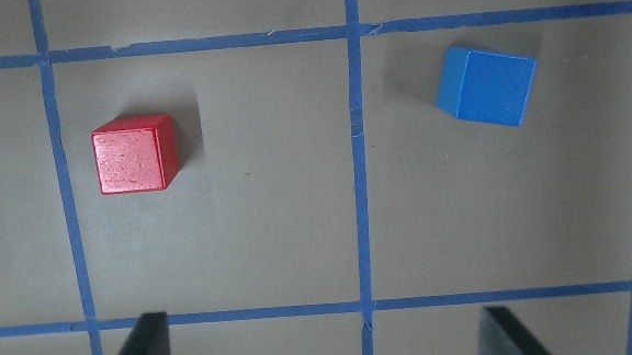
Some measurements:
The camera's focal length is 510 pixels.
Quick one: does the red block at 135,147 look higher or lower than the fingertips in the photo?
Higher
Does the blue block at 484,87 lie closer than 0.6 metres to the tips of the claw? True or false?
True
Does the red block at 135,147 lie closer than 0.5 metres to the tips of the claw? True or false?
True
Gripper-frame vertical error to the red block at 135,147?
0.027 metres up
